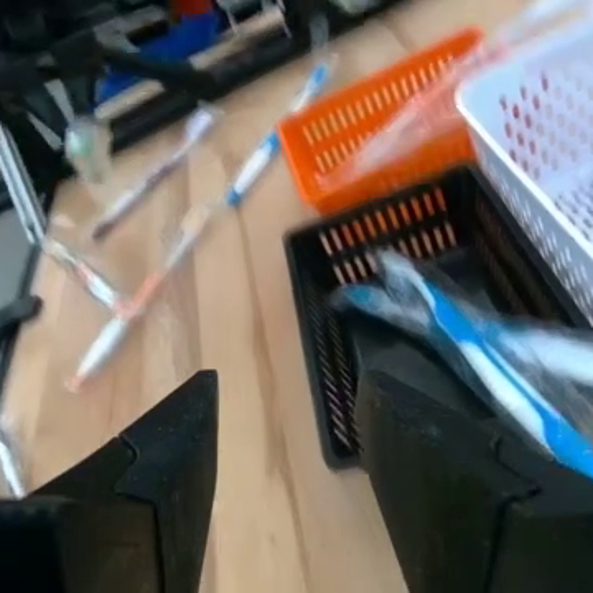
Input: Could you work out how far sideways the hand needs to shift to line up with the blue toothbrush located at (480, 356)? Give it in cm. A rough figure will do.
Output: Approximately 9 cm to the right.
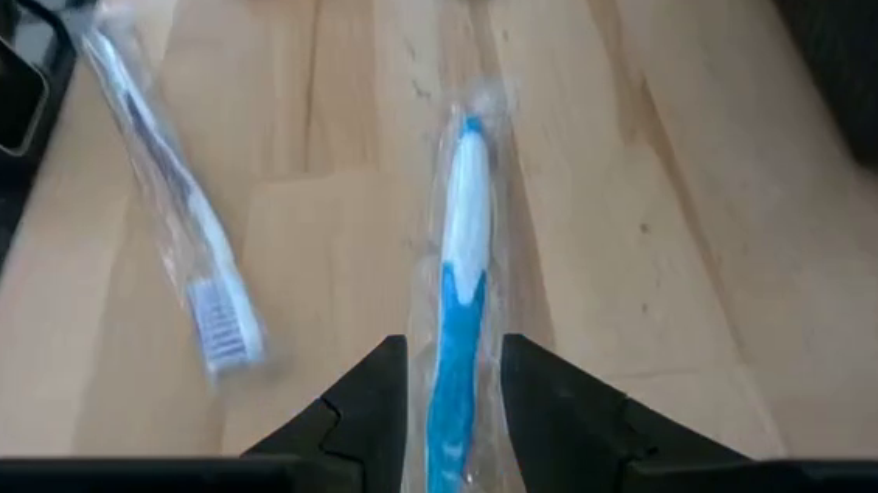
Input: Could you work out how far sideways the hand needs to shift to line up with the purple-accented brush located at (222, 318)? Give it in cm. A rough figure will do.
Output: Approximately 6 cm to the left.
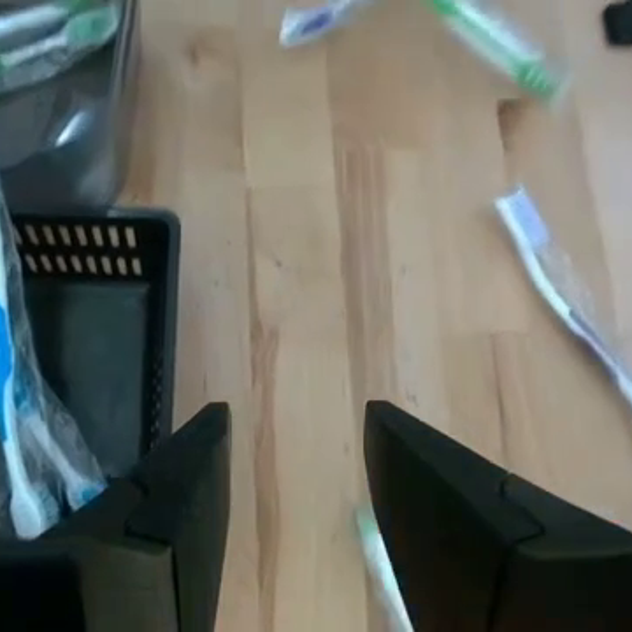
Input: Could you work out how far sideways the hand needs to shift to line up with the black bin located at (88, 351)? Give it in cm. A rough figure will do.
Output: Approximately 8 cm to the left.
